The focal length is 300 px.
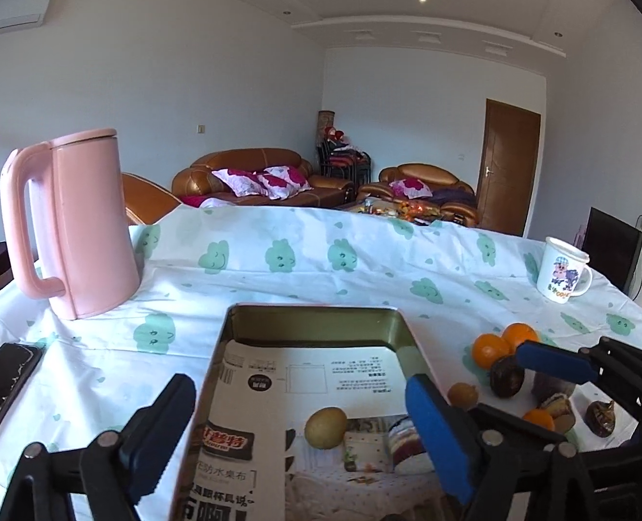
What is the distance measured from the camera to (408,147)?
414.2cm

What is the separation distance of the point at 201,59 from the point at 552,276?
323.6 centimetres

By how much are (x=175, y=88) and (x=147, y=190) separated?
69.60 inches

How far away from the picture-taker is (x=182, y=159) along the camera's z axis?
251.7 centimetres

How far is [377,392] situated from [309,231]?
11.57 inches

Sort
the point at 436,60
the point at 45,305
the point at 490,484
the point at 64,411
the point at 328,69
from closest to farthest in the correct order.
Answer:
the point at 490,484 < the point at 64,411 < the point at 45,305 < the point at 436,60 < the point at 328,69

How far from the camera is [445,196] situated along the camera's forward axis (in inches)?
135.96

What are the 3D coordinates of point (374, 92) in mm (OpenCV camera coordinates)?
(867, -2680, 4093)

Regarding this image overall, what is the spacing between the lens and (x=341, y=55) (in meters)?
4.09

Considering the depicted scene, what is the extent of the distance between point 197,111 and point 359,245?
2829 millimetres

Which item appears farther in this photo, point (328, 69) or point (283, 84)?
point (328, 69)

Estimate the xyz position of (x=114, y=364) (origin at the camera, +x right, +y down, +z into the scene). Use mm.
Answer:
(-182, 87, 203)

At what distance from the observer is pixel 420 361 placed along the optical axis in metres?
0.20

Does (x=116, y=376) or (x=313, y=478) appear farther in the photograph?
(x=116, y=376)

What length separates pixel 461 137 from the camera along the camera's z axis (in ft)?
12.32

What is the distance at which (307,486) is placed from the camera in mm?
136

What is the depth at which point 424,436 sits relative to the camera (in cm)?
8.5

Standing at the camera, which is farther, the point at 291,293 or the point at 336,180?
the point at 336,180

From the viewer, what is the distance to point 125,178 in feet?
3.77

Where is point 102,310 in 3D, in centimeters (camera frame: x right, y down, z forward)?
(-25.7, 5.2, 27.6)

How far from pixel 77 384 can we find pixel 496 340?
38.3cm

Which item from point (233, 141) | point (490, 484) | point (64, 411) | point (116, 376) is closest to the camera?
point (490, 484)

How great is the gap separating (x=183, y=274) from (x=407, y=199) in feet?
10.94
